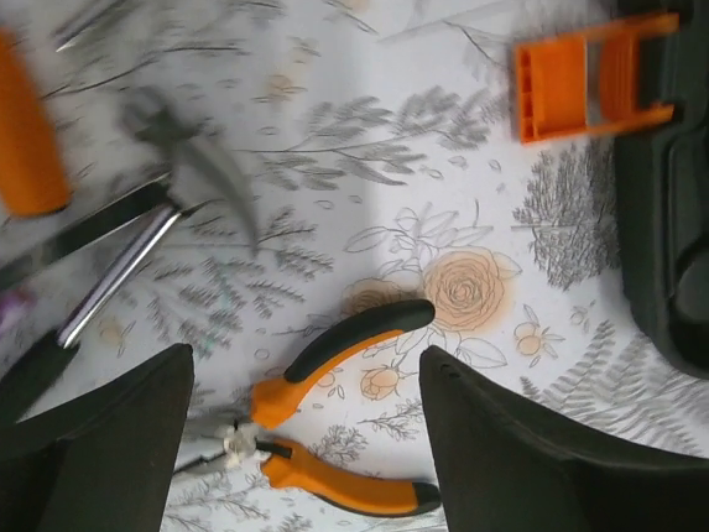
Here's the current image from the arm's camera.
[request] Which way, right or left, is the wrong direction to pan the camera to centre the black tool case @ (661,162)?
[reply] left
[request] If you covered the half of the photo that doesn't show the part of the black tool case @ (661,162), which half would stay visible, right or left?
[reply] right
